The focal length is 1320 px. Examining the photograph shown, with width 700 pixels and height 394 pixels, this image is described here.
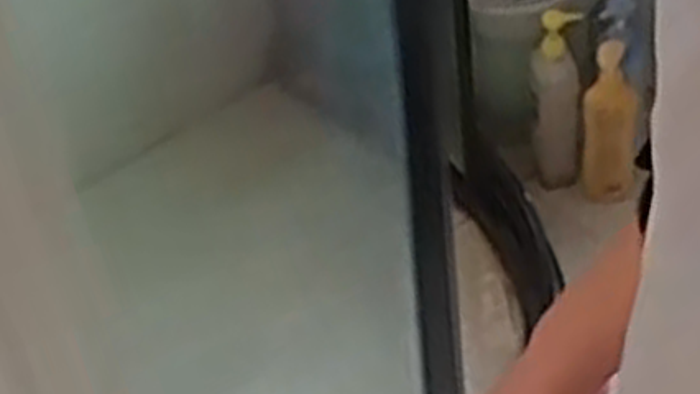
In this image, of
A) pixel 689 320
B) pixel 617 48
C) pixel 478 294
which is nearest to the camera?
pixel 689 320

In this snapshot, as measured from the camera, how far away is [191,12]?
1730 millimetres

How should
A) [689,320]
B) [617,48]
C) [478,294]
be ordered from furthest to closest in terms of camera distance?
[478,294], [617,48], [689,320]

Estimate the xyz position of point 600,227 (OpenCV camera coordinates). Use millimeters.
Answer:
(319, 39, 1667)

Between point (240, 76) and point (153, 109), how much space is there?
0.143 metres

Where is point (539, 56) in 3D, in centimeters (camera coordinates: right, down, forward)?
(23.8, -17.6, 165.0)

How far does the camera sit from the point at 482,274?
1710 millimetres

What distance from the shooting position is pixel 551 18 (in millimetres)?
1605

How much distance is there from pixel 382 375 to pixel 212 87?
47.5 cm

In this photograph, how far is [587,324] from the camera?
0.626 metres

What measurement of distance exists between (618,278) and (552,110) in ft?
3.619

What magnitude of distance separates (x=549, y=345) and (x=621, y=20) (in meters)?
1.005

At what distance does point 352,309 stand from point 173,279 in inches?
9.33

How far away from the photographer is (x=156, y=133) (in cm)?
178.2

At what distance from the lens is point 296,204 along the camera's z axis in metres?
1.763

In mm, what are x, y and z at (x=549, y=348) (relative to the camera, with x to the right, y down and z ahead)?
(98, 74, 639)

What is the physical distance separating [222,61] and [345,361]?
457 mm

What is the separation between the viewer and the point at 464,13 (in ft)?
4.981

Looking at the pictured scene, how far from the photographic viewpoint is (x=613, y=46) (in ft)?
5.140

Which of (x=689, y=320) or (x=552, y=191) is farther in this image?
(x=552, y=191)

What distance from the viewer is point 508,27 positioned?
162.2cm

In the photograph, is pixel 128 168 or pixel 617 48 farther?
pixel 128 168

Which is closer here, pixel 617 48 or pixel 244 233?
pixel 617 48
